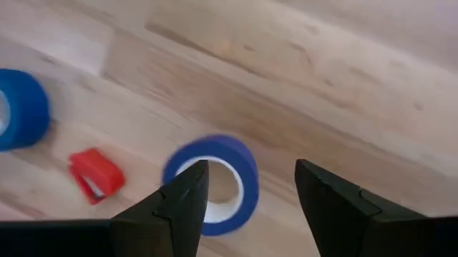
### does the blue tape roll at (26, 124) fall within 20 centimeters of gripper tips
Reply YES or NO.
YES

